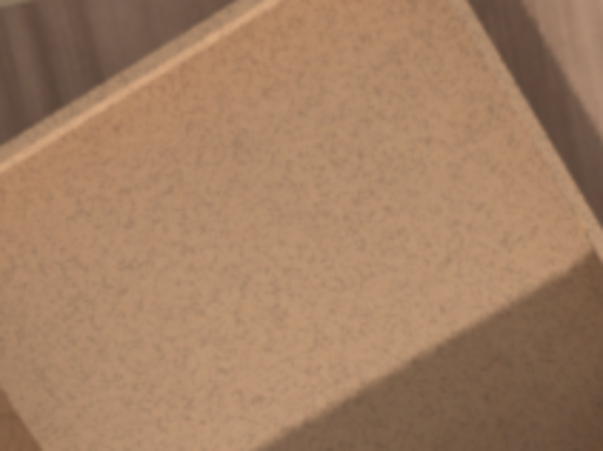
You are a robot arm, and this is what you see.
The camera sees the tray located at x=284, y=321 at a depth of 36.4 cm.
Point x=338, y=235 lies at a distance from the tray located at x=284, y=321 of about 3.2 cm.
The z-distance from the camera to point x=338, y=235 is 35.7 cm.
